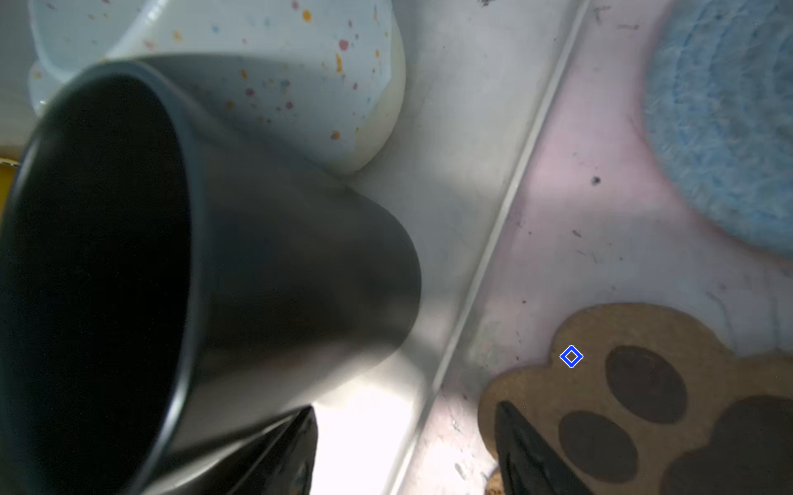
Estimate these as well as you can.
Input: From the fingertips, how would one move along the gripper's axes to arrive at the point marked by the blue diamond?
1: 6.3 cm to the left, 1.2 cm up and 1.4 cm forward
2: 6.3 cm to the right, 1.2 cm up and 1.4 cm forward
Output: 2: 6.3 cm to the right, 1.2 cm up and 1.4 cm forward
